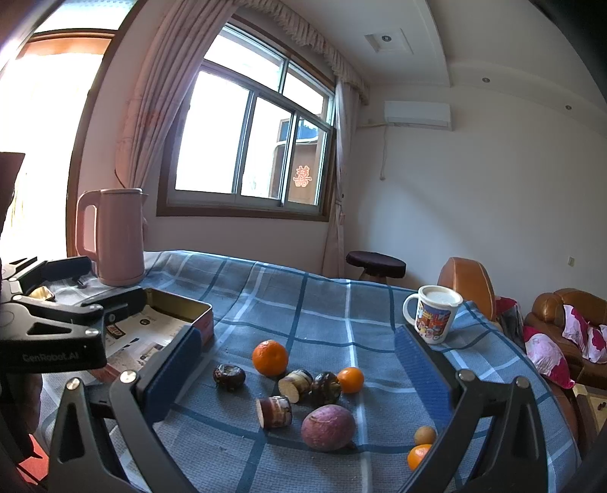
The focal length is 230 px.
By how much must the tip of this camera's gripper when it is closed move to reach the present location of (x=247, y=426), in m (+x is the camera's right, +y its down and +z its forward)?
(-0.051, 0.135, 0.061)

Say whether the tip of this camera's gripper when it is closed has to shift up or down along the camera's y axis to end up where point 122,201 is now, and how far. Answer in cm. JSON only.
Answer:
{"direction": "up", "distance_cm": 16.8}

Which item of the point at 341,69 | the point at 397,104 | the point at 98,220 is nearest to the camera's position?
the point at 98,220

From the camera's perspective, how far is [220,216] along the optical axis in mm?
1493

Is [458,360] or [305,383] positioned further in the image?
[458,360]

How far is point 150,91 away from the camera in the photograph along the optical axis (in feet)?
2.484

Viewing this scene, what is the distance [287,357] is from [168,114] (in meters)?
1.240

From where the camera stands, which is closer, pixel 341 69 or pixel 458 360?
pixel 458 360

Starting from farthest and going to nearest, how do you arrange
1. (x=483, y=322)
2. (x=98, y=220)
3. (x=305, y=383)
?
(x=98, y=220) → (x=483, y=322) → (x=305, y=383)

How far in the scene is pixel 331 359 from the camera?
331 millimetres

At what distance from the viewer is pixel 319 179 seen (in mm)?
2431

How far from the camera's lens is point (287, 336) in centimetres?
37.8

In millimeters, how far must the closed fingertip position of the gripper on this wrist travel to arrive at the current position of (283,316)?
326

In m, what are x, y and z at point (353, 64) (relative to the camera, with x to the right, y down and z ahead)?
(0.653, -2.227, 1.889)

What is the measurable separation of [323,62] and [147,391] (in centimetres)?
274.2

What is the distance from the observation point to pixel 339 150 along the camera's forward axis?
2.299 meters

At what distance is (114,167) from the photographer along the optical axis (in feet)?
2.747

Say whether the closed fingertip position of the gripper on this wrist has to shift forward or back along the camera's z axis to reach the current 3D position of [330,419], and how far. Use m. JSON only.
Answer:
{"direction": "forward", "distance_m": 0.037}

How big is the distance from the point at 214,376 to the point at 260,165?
1814 millimetres

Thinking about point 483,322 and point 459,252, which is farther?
point 459,252

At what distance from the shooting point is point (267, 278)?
537 millimetres

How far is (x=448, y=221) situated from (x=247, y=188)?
202.1 centimetres

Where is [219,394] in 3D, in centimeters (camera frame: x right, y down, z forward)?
(-8.8, 15.7, 22.6)

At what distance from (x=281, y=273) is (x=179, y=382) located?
0.469m

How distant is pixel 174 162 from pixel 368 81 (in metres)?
2.604

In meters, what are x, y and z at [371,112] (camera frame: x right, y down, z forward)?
(0.945, -1.848, 2.375)

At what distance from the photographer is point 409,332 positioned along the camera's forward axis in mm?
103
